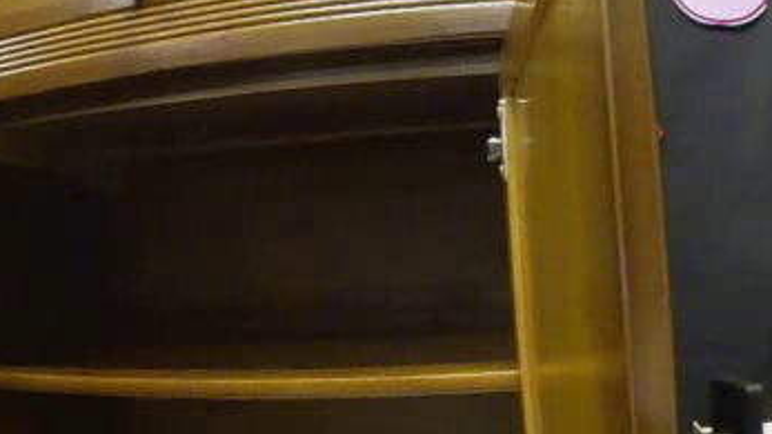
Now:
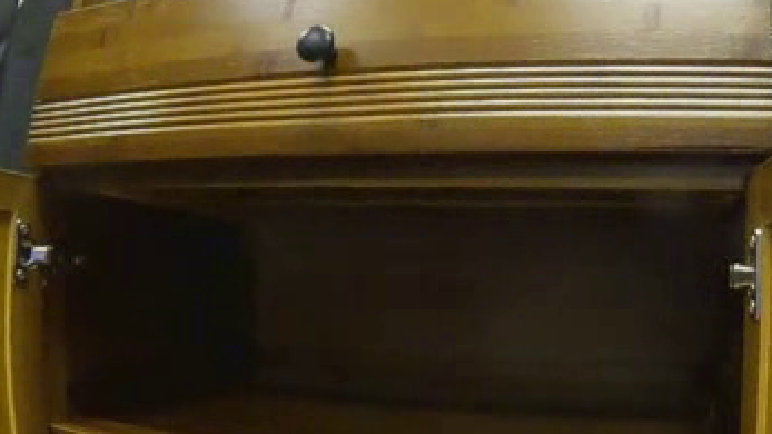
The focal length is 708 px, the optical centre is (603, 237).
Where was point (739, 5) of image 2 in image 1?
out of view
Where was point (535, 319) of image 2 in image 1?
[365, 247]
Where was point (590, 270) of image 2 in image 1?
[414, 196]
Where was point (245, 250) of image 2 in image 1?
[98, 207]
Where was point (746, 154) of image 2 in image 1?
[500, 42]
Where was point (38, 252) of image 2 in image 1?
out of view
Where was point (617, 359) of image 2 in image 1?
[446, 280]
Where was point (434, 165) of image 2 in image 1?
[230, 77]
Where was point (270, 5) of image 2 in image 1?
out of view
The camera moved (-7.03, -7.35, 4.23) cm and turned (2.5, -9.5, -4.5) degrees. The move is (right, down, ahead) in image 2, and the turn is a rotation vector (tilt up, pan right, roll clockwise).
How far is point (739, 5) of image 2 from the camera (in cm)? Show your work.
In image 1: out of view, so can't triangulate
Depth by eye ≈ 44.1 cm
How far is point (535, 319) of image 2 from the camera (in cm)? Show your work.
In image 1: (365, 247)
Lens distortion: too large to triangulate
Depth by eye ≈ 81.7 cm
